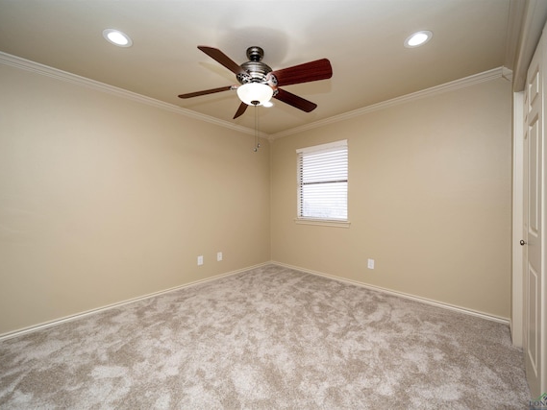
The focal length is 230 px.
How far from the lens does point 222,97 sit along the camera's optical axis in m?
2.88

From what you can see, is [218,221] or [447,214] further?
[218,221]

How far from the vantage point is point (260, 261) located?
14.3ft

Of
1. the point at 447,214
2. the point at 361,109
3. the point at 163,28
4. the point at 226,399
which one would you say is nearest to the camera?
the point at 226,399

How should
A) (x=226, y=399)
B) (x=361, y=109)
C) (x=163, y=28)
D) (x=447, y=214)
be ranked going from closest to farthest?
(x=226, y=399), (x=163, y=28), (x=447, y=214), (x=361, y=109)

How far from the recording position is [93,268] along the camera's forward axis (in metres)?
2.50

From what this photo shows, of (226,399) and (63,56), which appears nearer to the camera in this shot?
(226,399)

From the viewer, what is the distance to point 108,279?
2595 millimetres

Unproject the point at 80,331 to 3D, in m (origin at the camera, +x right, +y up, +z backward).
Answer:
(-1.82, -1.19, -2.14)

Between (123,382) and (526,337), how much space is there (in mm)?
2824

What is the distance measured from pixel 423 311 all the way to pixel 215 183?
3125 mm

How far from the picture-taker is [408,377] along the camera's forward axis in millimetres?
1634

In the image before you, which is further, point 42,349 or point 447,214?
point 447,214

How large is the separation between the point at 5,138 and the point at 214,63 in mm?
1980

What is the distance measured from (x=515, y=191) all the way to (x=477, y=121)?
1.00m

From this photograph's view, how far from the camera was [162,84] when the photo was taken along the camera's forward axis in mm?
2527

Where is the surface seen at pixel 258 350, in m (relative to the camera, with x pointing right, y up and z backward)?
(-0.13, -1.18, -1.90)

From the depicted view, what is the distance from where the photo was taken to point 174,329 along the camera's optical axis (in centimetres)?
220

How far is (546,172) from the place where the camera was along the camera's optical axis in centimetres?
127

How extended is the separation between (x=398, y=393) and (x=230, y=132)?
3.70 meters

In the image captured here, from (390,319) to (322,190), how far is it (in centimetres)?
204

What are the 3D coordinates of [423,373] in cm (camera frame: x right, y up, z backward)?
(104, -117, -167)

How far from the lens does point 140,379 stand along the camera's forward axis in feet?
5.15
